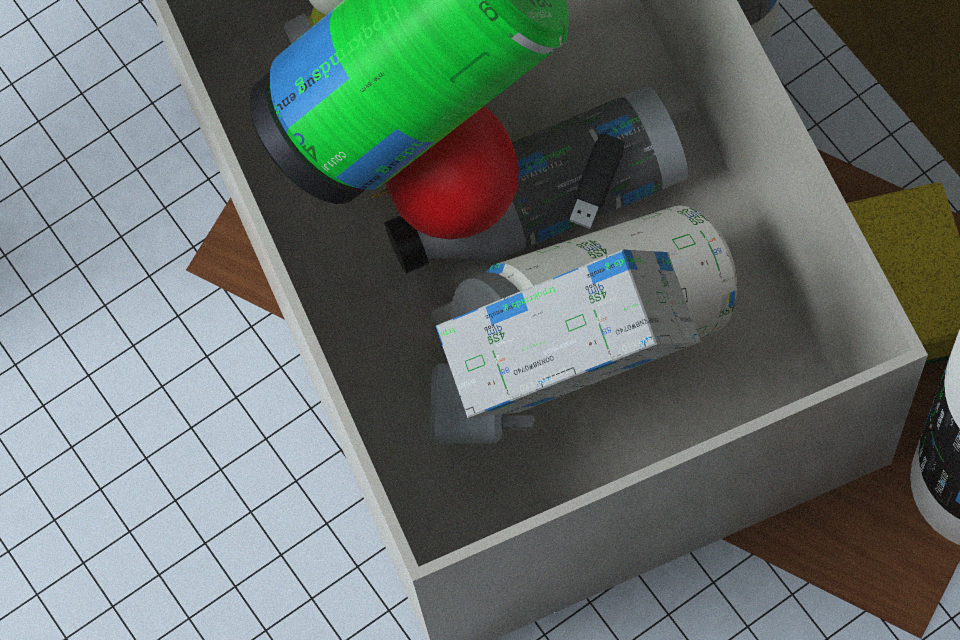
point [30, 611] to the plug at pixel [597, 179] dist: 0.4 metres.
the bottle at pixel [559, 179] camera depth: 1.4 metres.
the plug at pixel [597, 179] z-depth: 1.3 metres.
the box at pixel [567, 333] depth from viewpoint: 1.2 metres.
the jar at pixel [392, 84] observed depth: 1.2 metres.
